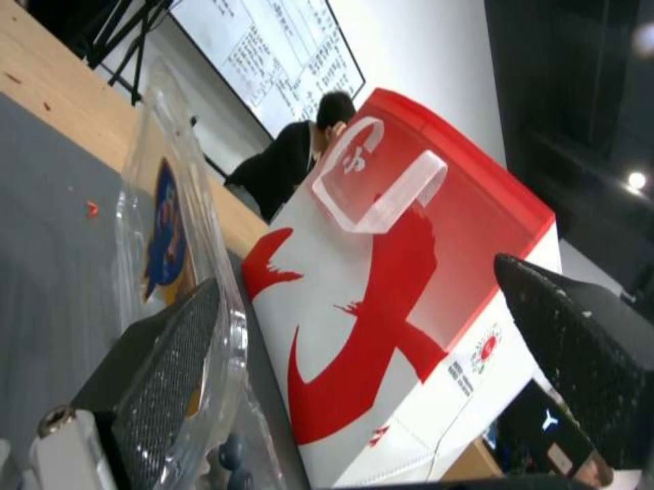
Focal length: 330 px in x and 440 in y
Input: What's the range from the camera to the point at x=53, y=90?
Output: 0.382m
Input: Does the point at x=123, y=138 or the point at x=415, y=220 sit farther from the camera?
Output: the point at x=123, y=138
Input: Does the camera see the point at x=373, y=446 at a greater distance than the point at x=575, y=35?
Output: no
Input: Work out how far the point at x=342, y=43 is from the camera's viewpoint.
Output: 2.961m
Input: I need to know: is the point at x=48, y=328 over 0.11m from the camera?
Output: yes
